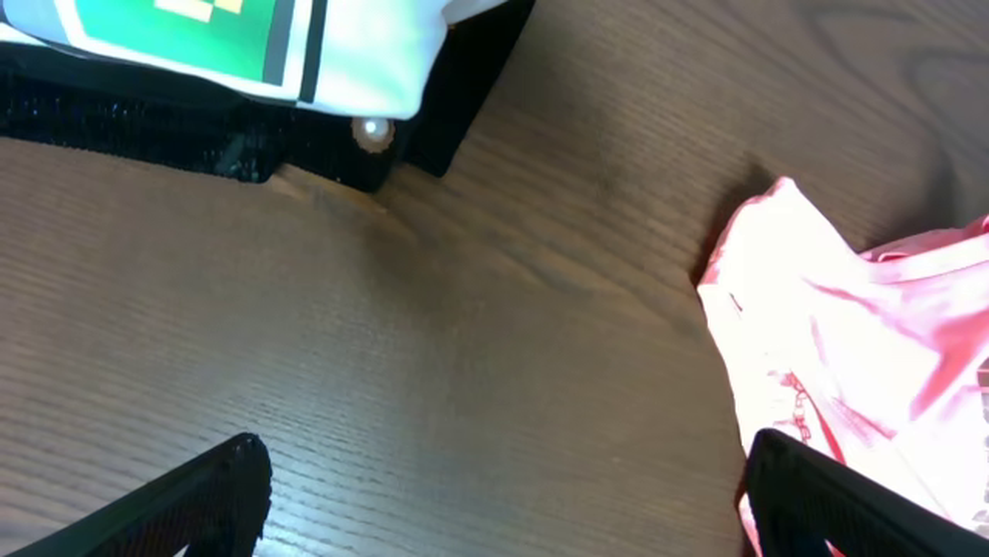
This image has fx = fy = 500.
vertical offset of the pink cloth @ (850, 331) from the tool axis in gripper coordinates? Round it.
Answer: 10 centimeters down
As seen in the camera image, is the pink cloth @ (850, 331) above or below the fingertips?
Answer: Above
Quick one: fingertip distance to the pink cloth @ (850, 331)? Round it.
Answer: Roughly 32 centimeters
